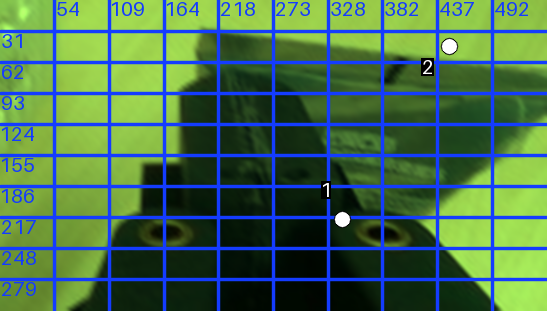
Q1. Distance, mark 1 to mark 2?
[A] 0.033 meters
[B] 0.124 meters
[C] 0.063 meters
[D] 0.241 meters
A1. D

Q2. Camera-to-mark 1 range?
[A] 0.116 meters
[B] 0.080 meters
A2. B

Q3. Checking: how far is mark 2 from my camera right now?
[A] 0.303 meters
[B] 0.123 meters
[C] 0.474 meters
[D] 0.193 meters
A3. A

